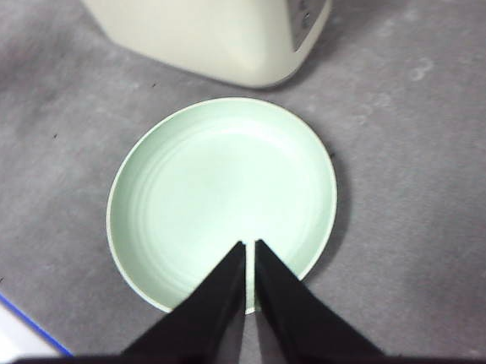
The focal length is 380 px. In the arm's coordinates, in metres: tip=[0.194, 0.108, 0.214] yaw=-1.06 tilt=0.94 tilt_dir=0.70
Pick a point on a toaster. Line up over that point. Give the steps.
Toaster: at (235, 21)
Where the gripper would land: (310, 333)
Gap right in the picture: about -0.032 m
Gap up in the picture: about 0.213 m
Picture right, in the arm's axes = (cos(yaw), sin(yaw)) = (cos(-1.06), sin(-1.06)) = (0.489, -0.872)
Picture up, in the arm's axes = (-sin(yaw), cos(yaw)) = (0.872, 0.489)
Move = gap right * picture right + gap up * picture up = -0.032 * (0.489, -0.872) + 0.213 * (0.872, 0.489) = (0.170, 0.132) m
New position = tip + move = (0.194, 0.108) + (0.170, 0.132) = (0.364, 0.240) m
Length of the move = sqrt(0.170^2 + 0.132^2) = 0.215 m
Lined up before the move (within 0.02 m)? 0.215 >= 0.02, so no
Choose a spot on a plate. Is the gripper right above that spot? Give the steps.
Plate: at (231, 170)
Where the gripper would land: (310, 333)
Gap right in the picture: about -0.062 m
Gap up in the picture: about 0.139 m
Picture right, in the arm's axes = (cos(yaw), sin(yaw)) = (cos(-1.06), sin(-1.06)) = (0.489, -0.872)
Picture up, in the arm's axes = (-sin(yaw), cos(yaw)) = (0.872, 0.489)
Move = gap right * picture right + gap up * picture up = -0.062 * (0.489, -0.872) + 0.139 * (0.872, 0.489) = (0.091, 0.122) m
New position = tip + move = (0.194, 0.108) + (0.091, 0.122) = (0.285, 0.230) m
Length of the move = sqrt(0.091^2 + 0.122^2) = 0.152 m
Lined up (within 0.02 m)? 0.152 >= 0.02, so no
